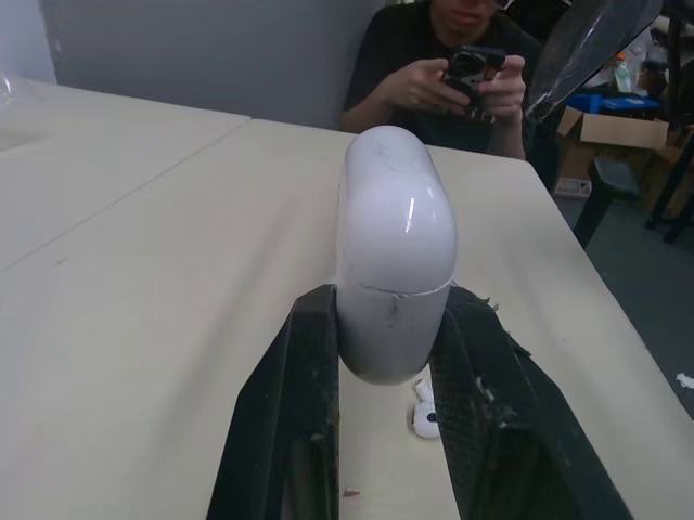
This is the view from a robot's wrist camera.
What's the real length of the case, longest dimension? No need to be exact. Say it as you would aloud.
Five centimetres.
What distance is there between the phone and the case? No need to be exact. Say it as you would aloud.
Fifty-nine centimetres.
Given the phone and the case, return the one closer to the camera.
The case.
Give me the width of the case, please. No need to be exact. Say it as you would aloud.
Two centimetres.
